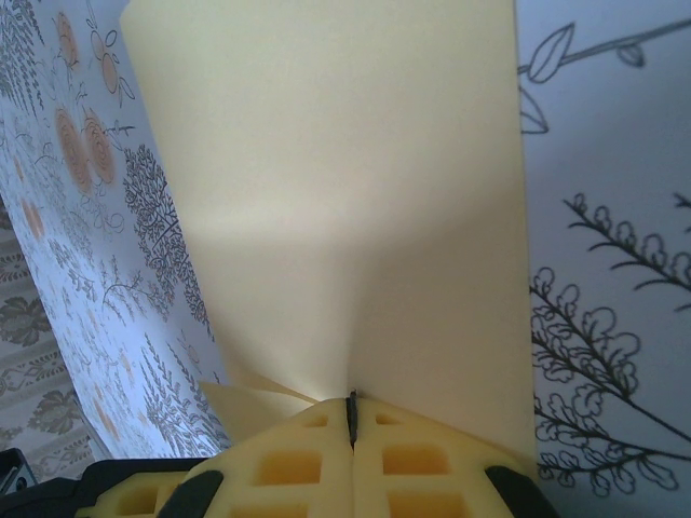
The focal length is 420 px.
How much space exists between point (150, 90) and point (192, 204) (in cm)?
3.4

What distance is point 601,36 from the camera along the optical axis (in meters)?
0.043

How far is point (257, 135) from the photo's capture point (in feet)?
0.291

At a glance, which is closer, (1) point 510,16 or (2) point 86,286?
(1) point 510,16

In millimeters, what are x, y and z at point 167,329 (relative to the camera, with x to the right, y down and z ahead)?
(-76, 30, 177)

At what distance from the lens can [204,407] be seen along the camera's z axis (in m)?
0.174

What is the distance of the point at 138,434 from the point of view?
306 mm

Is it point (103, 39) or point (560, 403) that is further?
point (103, 39)

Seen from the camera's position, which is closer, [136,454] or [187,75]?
[187,75]

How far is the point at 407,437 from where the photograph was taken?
2.84 inches

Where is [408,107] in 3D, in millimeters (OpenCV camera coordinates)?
(9, -22, 61)

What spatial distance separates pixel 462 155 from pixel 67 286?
36.0 centimetres

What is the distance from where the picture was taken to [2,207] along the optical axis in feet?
1.654

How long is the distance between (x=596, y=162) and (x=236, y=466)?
2.55 inches

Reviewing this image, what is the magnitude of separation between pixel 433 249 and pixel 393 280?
0.43 inches

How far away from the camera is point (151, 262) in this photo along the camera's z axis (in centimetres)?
16.5

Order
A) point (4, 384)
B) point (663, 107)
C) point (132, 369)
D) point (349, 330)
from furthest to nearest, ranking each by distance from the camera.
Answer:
point (4, 384)
point (132, 369)
point (349, 330)
point (663, 107)

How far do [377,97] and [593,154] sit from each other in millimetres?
32

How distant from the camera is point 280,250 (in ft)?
0.317

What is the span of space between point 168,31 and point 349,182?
0.067 m

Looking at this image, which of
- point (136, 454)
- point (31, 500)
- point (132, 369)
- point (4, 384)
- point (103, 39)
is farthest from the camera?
point (4, 384)

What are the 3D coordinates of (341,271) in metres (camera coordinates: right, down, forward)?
(-0.001, 0.003, 0.083)

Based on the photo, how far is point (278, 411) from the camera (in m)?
0.125
